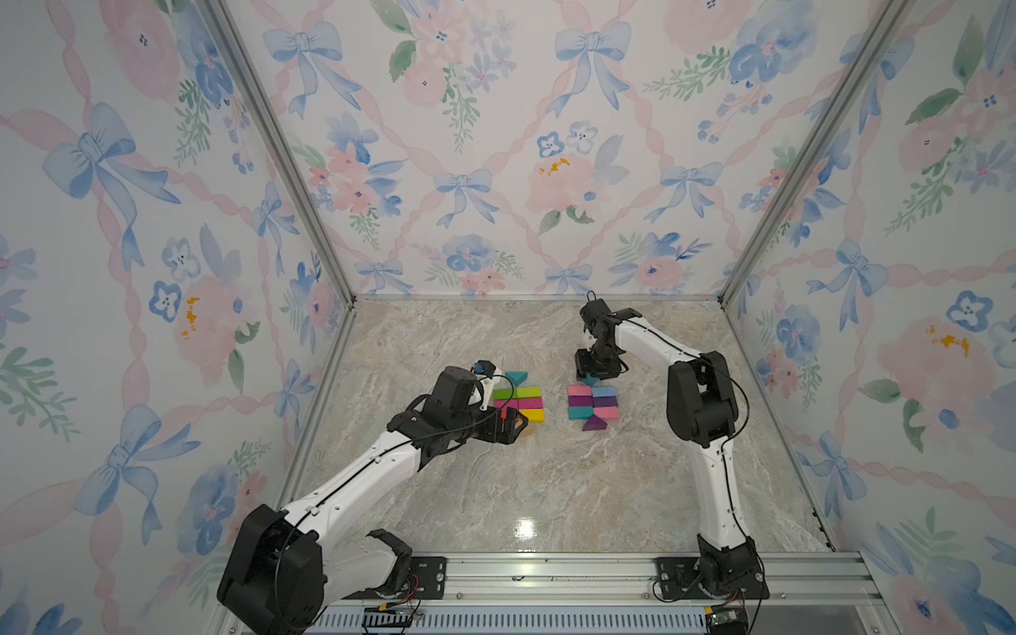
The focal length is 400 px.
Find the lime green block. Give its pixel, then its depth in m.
(524, 392), 1.011 m
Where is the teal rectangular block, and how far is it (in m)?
(574, 413), 0.987 m
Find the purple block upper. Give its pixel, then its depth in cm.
(575, 400), 99.8 cm
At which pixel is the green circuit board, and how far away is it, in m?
(730, 617), 0.744 m
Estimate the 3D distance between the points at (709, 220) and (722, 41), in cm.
41.3
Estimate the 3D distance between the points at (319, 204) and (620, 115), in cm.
76.6
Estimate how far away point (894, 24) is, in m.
0.70
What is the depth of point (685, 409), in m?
0.61
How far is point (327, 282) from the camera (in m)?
1.17
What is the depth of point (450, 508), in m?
0.84
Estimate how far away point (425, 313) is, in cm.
119.9
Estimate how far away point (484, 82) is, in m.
0.82
